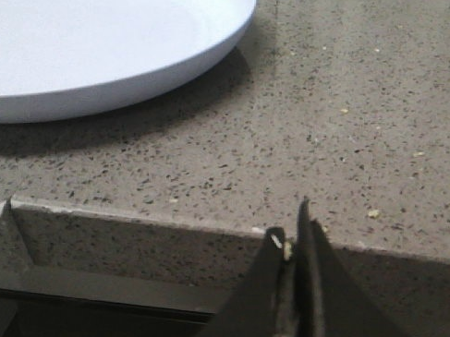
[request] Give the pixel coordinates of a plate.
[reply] column 96, row 13
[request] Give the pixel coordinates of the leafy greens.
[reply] I don't see any leafy greens in this image.
